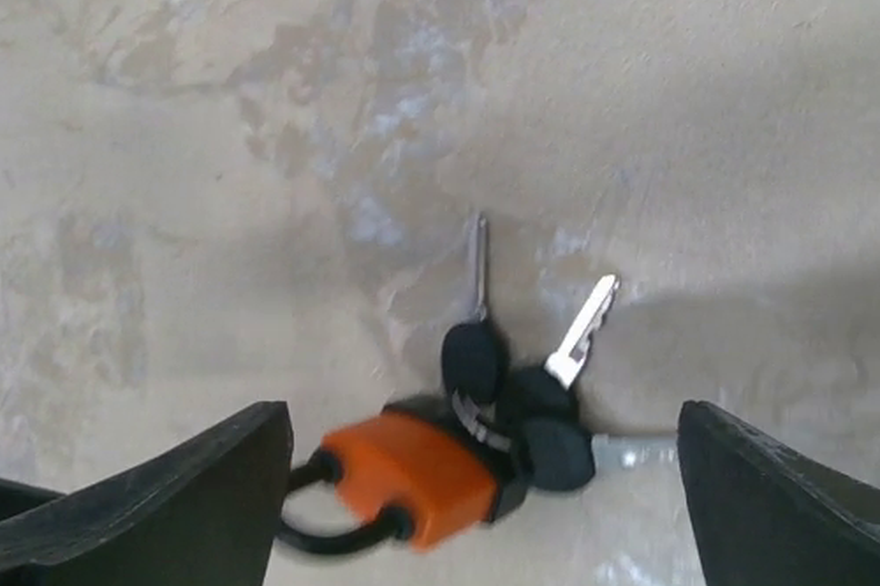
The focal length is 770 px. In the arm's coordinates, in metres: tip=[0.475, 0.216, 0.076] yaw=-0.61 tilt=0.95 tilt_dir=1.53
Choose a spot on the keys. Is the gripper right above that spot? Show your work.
Keys: pixel (514, 396)
Going straight down, the gripper lands at: (622, 383)
Gap right in the picture ≈ -0.027 m
Gap up in the picture ≈ -0.004 m
Picture right, in the arm's axes = (cos(yaw), sin(yaw)) = (cos(-0.61), sin(-0.61)) = (0.820, -0.573)
Picture up, in the arm's axes = (-sin(yaw), cos(yaw)) = (0.573, 0.820)
Move = gap right × picture right + gap up × picture up = -0.027 × (0.820, -0.573) + (-0.004) × (0.573, 0.820) = (-0.024, 0.012) m
New position = tip + move = (0.475, 0.216) + (-0.024, 0.012) = (0.451, 0.228) m
Distance to move = √((-0.024)² + 0.012²) = 0.027 m
Lined up (within 0.02 m)? 0.027 ≥ 0.02, so no
